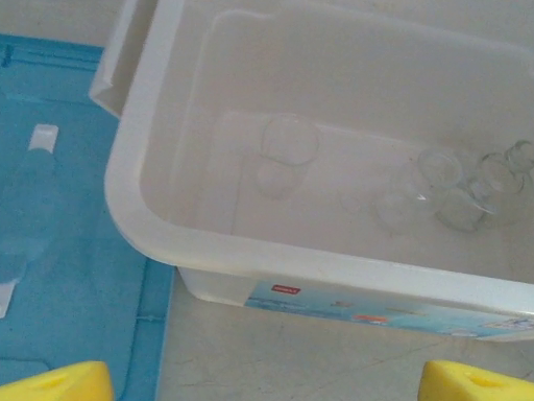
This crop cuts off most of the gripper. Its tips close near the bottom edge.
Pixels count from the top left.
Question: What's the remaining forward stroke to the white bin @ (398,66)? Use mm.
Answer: Approx. 283 mm.

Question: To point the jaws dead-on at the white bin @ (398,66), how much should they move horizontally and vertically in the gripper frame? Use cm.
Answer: To center the white bin @ (398,66) on the tool axis, the gripper moves 11.0 cm to the right and 4.6 cm up.

